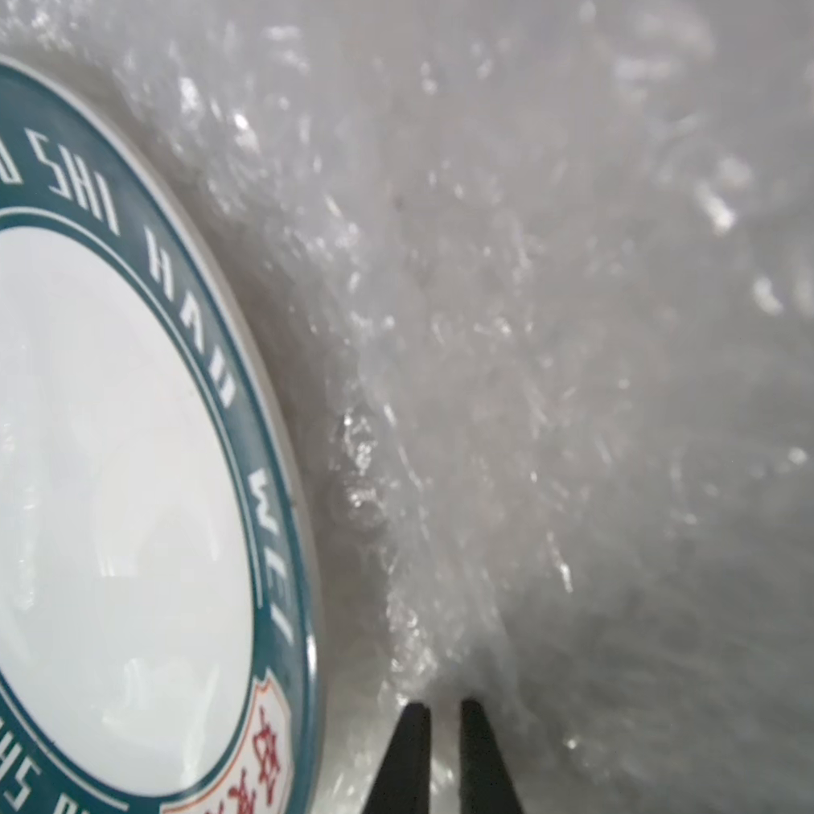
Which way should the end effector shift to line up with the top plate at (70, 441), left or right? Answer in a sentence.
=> To center on the top plate at (70, 441), the arm must translate left.
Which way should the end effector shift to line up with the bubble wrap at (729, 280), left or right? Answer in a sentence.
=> To center on the bubble wrap at (729, 280), the arm must translate right.
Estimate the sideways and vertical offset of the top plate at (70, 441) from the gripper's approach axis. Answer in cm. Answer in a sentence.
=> The sideways and vertical offset from the gripper's axis to the top plate at (70, 441) is 9.3 cm to the left and 2.7 cm up.
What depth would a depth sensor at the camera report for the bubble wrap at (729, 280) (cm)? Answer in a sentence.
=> The distance between the lens and the bubble wrap at (729, 280) is 6.5 cm.
